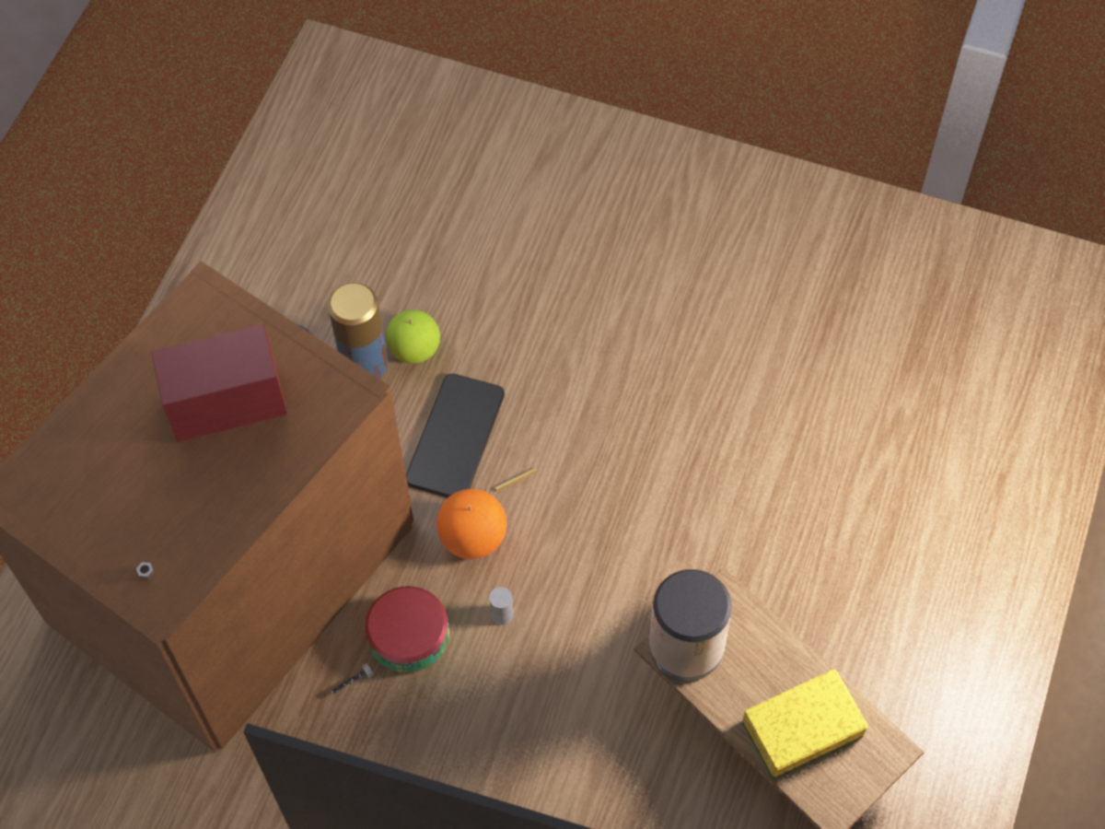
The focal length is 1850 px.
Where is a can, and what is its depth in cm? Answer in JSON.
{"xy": [407, 629], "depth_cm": 189.0}
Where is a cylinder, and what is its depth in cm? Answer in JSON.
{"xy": [501, 605], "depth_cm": 188.9}
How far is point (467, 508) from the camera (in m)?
1.918
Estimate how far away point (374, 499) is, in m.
1.844
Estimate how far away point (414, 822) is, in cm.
151.6
